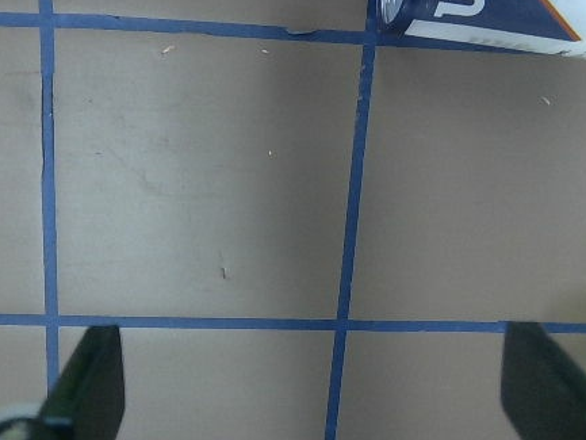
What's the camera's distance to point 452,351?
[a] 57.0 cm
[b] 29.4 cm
a
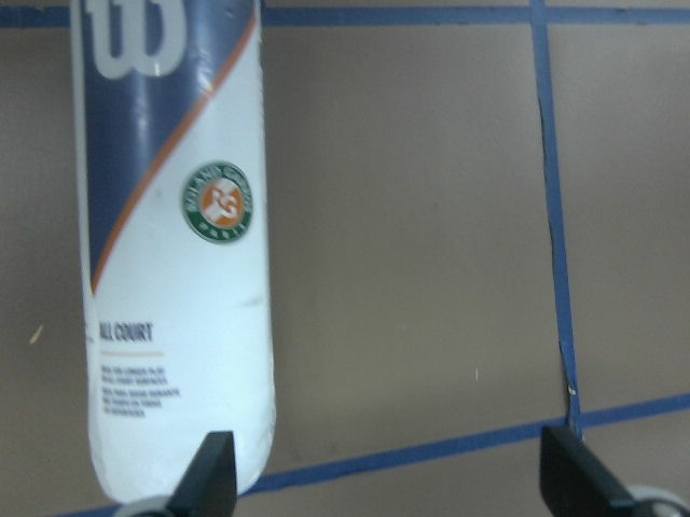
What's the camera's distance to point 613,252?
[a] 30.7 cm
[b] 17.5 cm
a
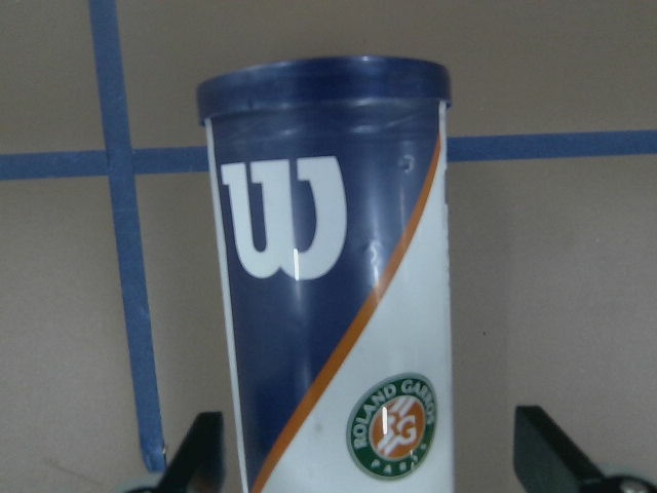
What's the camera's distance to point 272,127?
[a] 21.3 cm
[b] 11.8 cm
b
